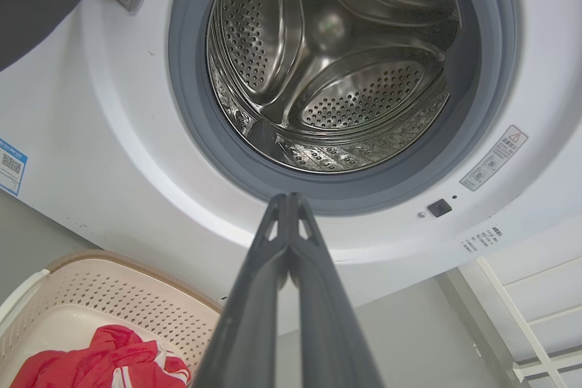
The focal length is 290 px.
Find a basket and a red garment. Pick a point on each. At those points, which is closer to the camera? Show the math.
Basket: at (97, 289), depth ≈ 42.0 cm
Red garment: at (110, 374), depth ≈ 36.7 cm
Comparison: 36.7 < 42.0
Closer: red garment
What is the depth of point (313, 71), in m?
0.651
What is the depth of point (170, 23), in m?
0.278
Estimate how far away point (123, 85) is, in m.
0.321
